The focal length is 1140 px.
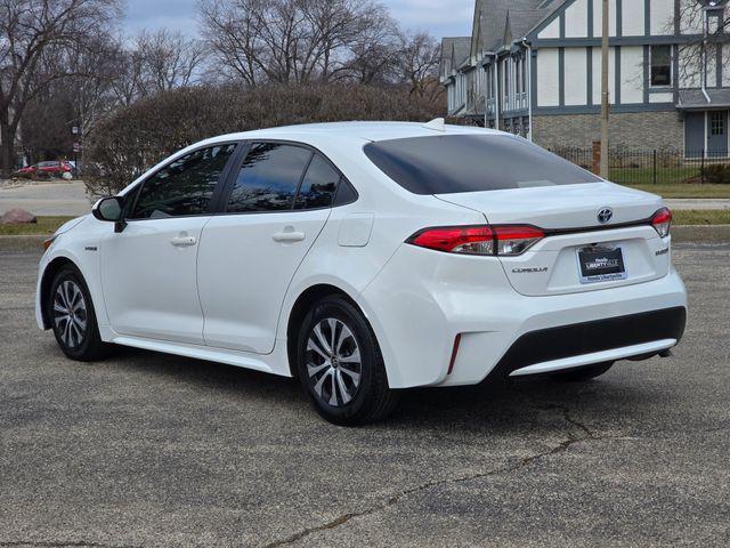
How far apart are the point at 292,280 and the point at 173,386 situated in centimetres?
145

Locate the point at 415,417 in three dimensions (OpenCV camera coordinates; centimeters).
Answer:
(27, 76, 610)

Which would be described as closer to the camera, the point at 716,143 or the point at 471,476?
the point at 471,476

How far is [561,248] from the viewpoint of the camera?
18.1 ft

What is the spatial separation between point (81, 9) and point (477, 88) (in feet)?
75.8

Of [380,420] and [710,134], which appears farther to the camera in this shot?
[710,134]

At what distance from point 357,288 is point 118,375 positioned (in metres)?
2.47

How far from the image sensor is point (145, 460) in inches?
210

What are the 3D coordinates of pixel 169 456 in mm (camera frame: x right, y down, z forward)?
(-927, 862, 5414)

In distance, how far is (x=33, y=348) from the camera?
8.45m

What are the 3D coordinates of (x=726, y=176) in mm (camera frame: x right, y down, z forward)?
(11298, -3052, 35750)

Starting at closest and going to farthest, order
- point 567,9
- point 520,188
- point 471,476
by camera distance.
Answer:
1. point 471,476
2. point 520,188
3. point 567,9

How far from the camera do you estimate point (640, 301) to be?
5.75m

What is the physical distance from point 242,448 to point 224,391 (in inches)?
56.1

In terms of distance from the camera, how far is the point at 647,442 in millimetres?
5484

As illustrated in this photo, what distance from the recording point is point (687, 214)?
779 inches

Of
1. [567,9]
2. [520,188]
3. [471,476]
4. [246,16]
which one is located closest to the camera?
[471,476]

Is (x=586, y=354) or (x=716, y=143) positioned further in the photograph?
(x=716, y=143)

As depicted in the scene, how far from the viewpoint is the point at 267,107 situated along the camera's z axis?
2264 centimetres

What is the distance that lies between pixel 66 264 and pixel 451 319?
3.60 m

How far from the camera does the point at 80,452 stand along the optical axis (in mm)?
5508

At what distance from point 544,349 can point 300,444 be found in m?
1.27

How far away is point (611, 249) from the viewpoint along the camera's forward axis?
573cm
